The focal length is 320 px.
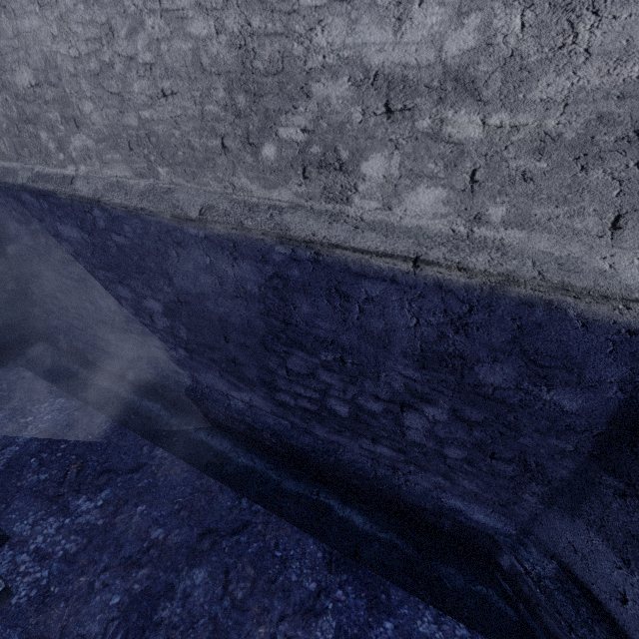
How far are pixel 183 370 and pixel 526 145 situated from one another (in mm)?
3506

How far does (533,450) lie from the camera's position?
2.01m

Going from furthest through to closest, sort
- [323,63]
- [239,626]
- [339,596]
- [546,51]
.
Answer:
1. [339,596]
2. [239,626]
3. [323,63]
4. [546,51]

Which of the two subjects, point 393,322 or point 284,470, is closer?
point 393,322

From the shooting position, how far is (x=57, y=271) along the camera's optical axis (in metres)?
3.74

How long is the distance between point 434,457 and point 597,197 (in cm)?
194

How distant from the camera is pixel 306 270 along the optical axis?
212 cm

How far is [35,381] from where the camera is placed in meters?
4.13

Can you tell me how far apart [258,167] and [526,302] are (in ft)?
5.93

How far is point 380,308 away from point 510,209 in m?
0.85

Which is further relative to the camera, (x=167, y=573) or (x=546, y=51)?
(x=167, y=573)

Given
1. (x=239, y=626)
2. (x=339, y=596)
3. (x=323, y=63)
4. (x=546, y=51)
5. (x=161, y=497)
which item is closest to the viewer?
(x=546, y=51)

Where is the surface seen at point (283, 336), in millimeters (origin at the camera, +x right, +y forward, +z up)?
(-288, 2525, -138)

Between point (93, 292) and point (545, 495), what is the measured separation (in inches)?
179

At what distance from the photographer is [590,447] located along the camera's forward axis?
1831 millimetres

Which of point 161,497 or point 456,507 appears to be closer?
point 456,507

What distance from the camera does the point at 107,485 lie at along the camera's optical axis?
3.03 metres

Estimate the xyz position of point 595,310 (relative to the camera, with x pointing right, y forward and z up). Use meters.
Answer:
(1.28, 1.48, 0.04)

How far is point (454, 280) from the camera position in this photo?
1.71m

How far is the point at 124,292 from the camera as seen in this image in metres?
3.28

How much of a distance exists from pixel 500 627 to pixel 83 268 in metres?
4.86

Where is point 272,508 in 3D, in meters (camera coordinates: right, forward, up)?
(-0.43, 2.90, -1.72)

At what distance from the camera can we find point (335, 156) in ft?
6.17
